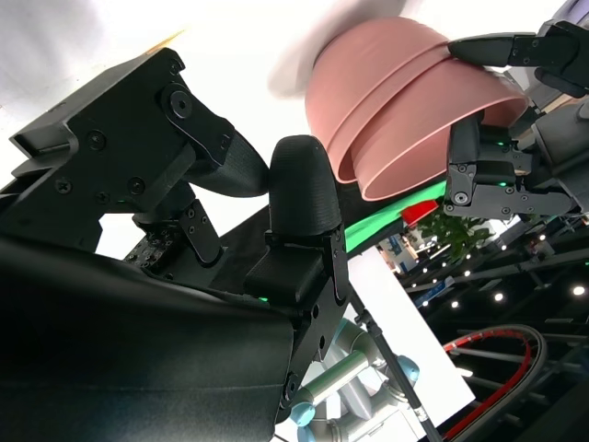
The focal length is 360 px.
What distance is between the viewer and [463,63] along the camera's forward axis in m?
0.23

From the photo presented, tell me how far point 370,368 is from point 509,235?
3.79 metres

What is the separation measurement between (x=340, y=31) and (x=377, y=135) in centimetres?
8.6

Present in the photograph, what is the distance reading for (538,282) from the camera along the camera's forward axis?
412.4 cm

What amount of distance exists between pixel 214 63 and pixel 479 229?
353.8 cm

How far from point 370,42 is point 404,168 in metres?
0.13

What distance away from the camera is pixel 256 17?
0.656 ft

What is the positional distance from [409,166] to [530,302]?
4604 mm

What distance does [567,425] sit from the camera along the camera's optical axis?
2.41 metres

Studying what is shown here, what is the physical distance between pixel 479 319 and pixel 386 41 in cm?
477.2

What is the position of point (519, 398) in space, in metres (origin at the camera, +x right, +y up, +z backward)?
(1.814, -1.420, -2.922)

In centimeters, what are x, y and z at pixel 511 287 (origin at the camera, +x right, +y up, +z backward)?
(257.2, -76.4, -431.9)

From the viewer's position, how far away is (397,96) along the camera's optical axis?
23.6 centimetres

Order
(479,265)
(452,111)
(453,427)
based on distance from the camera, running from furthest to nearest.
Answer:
(479,265)
(453,427)
(452,111)

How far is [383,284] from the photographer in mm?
1847

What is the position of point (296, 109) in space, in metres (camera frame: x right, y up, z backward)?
(0.000, 0.107, -0.337)

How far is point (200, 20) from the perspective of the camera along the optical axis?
0.585 ft

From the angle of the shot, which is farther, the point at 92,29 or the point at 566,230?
the point at 566,230

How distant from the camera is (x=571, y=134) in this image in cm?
20.8

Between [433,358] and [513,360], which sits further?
[513,360]

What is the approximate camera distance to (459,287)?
14.916 feet

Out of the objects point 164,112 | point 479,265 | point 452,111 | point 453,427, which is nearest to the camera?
point 164,112

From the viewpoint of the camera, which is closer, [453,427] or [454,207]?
[454,207]
